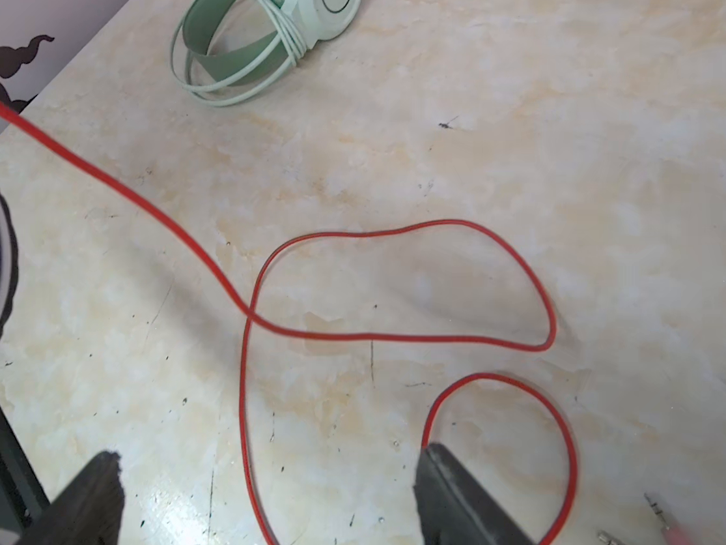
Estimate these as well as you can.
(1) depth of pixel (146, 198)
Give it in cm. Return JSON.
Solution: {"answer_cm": 40.8}
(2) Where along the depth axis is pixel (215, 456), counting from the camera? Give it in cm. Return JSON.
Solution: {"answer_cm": 30.6}
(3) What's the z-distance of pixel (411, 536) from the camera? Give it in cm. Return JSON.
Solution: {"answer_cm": 27.6}
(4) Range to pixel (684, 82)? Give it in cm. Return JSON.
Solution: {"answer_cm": 36.1}
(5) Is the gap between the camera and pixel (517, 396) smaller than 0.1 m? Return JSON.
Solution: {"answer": false}
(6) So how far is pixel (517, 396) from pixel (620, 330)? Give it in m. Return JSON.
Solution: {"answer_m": 0.070}
